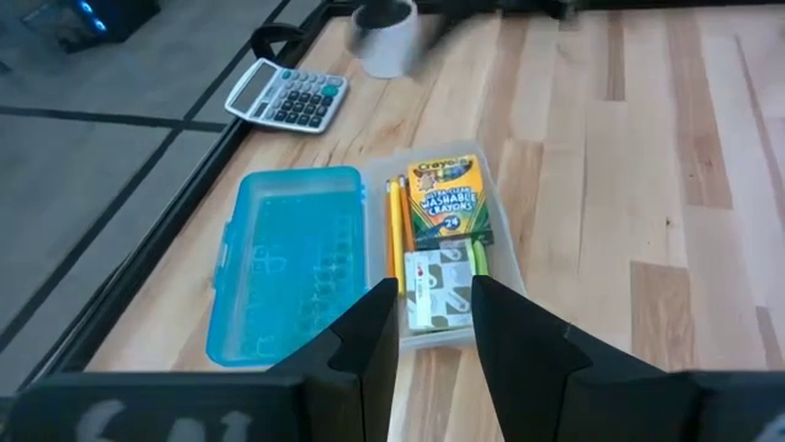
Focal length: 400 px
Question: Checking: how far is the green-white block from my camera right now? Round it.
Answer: 35 centimetres

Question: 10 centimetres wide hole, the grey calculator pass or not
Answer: no

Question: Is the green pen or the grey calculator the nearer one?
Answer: the green pen

